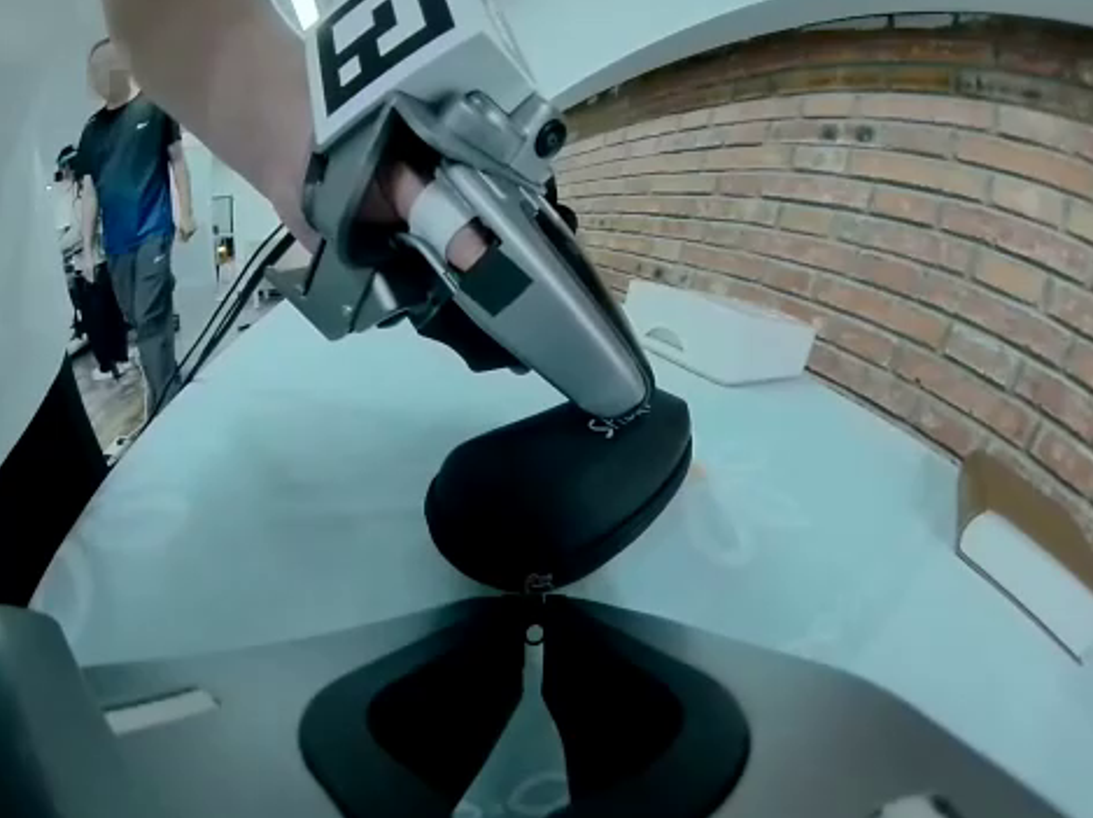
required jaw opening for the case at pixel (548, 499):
6.9cm
